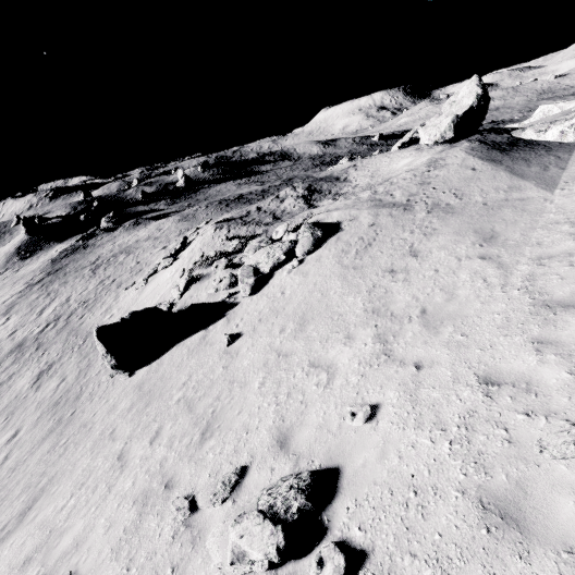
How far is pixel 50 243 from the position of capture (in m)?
57.7

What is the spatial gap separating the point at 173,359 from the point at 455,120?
19339 mm

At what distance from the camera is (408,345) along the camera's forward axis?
294 inches

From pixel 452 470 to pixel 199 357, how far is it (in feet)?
32.0

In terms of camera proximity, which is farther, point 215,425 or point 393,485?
point 215,425

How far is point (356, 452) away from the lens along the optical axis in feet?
19.1

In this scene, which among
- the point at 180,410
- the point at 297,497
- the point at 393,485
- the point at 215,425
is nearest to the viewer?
the point at 393,485

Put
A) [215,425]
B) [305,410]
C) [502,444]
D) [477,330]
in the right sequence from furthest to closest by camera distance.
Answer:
[215,425] > [305,410] > [477,330] > [502,444]

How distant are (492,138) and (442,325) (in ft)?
47.1

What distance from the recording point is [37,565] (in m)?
7.68

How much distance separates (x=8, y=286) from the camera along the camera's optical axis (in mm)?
44510

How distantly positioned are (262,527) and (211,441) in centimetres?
350

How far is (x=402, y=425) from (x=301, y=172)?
257ft

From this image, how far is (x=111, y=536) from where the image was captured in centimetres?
721

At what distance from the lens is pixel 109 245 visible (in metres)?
48.5

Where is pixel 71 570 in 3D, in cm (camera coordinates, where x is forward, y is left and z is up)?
(696, 423, -556)

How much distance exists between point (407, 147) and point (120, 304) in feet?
78.8

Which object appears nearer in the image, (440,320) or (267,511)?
(267,511)

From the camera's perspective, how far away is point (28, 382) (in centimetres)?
1987

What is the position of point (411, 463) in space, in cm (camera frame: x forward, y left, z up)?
(510, -186, -262)

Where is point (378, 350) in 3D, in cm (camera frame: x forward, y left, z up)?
(785, -209, -143)

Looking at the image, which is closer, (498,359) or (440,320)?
(498,359)

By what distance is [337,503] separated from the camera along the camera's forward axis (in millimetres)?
5179
